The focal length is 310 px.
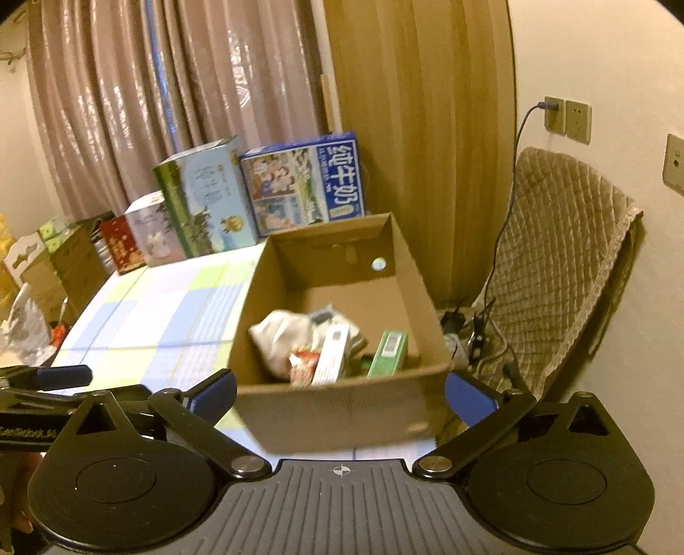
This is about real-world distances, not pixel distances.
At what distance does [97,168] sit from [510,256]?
2.07 meters

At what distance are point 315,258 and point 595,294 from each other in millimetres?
547

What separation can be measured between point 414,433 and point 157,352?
0.47m

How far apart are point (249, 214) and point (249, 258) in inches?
4.32

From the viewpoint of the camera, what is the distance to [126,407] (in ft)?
0.24

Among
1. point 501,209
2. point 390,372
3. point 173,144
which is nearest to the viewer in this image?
point 390,372

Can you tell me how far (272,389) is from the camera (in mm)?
269

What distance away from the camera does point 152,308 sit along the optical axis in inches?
25.29

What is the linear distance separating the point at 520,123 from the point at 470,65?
217 mm

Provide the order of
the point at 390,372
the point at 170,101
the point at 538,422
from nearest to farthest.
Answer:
1. the point at 538,422
2. the point at 390,372
3. the point at 170,101

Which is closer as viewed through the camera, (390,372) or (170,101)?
(390,372)

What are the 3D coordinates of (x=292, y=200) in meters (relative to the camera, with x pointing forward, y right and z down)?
(0.754, -0.118, -0.233)

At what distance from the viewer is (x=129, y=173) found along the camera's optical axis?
1.43 m

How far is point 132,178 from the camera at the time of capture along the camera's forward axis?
145.5cm

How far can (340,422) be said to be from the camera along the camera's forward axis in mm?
301

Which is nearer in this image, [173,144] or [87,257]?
[87,257]

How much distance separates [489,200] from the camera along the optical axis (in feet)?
2.88

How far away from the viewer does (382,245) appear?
1.816 ft

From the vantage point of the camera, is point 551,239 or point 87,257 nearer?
point 551,239

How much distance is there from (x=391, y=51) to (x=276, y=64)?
94.3 cm

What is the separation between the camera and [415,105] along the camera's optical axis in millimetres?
702

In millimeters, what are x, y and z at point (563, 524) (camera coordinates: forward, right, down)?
(33, 37, 38)

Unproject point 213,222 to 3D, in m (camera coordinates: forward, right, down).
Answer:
(0.740, -0.316, -0.181)
